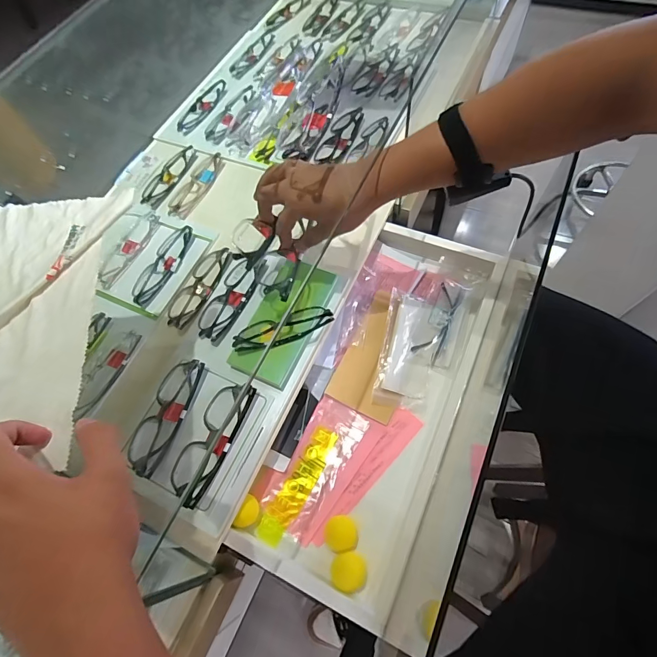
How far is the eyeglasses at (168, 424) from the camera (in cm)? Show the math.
Edges: (195, 359), (135, 472)
Physical span ≈ 16.4 cm
Span in pixels = √((195 - 135)² + (472 - 359)²) = 128 px
Focal length ≈ 380 px
Depth = focal length × physical span / span in pixels = 380 × 16.4 / 128 = 48.7 cm
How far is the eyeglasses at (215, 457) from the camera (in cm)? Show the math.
Edges: (252, 387), (186, 508)
Physical span ≈ 17.1 cm
Span in pixels = √((252 - 186)² + (508 - 387)²) = 138 px
Depth = focal length × physical span / span in pixels = 380 × 17.1 / 138 = 47.1 cm
